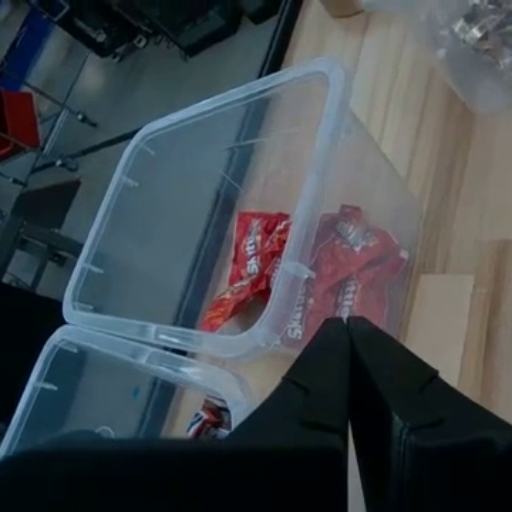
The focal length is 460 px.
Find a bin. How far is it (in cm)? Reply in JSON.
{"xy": [148, 265], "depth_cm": 44.7}
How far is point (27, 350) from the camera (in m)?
2.118
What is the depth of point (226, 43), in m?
2.730
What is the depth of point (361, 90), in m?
0.478
